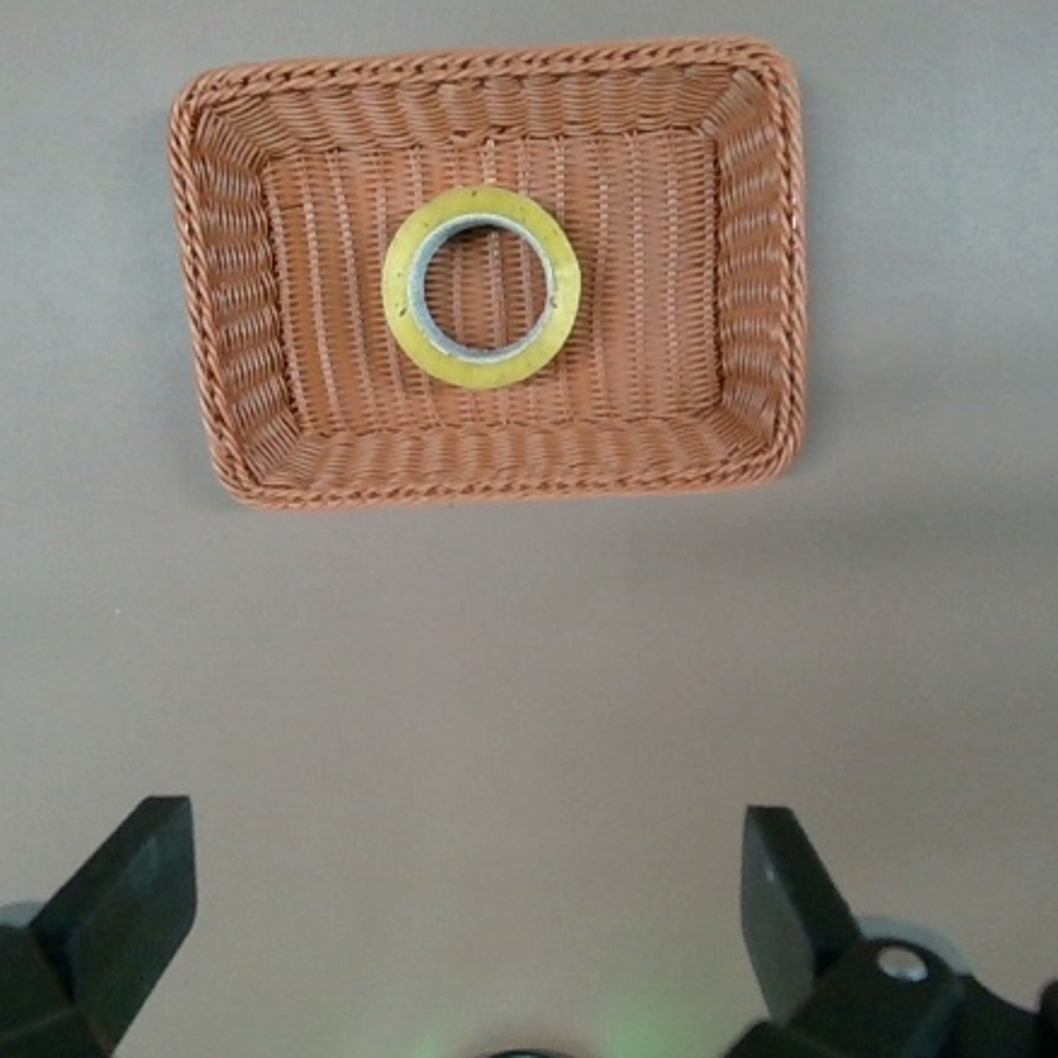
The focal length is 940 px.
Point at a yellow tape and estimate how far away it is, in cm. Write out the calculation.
Location: (468, 206)
Opposite edges: (482, 186), (482, 386)
Size in the image = 386 - 186 = 200 px
Physical size ≈ 11.1 cm
Depth = focal length × physical size / size in the image = 940 × 11.1 / 200 = 52.2 cm
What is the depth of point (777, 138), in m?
0.506
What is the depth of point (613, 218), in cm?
56.9
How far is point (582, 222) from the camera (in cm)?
57.0
